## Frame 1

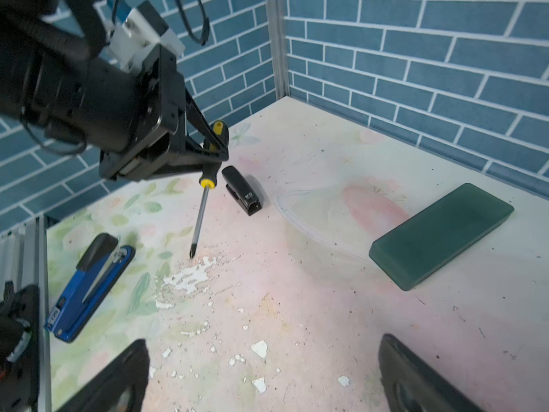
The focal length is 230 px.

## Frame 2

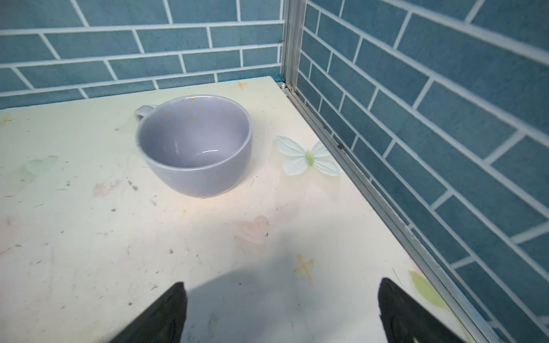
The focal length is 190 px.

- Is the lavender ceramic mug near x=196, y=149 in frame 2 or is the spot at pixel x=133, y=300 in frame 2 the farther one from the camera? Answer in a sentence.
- The lavender ceramic mug near x=196, y=149 in frame 2 is deeper.
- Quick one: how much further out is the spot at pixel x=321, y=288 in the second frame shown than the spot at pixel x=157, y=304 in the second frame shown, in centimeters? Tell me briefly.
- About 11.8cm.
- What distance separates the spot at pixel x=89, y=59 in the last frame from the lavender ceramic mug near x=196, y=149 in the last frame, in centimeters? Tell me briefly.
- Best guess: 27.3cm.
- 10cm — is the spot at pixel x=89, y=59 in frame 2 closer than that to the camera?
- no
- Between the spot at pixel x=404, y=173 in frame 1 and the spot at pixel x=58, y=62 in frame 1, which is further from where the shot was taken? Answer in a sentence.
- It's the spot at pixel x=404, y=173 in frame 1.
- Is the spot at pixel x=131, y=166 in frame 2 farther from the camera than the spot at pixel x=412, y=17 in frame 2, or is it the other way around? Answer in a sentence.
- The spot at pixel x=131, y=166 in frame 2 is more distant.
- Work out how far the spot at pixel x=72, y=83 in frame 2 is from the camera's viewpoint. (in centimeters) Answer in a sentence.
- It's 34.8cm away.
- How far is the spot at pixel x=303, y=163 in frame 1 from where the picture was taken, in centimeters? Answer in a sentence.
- It's roughly 51.6cm from the lens.
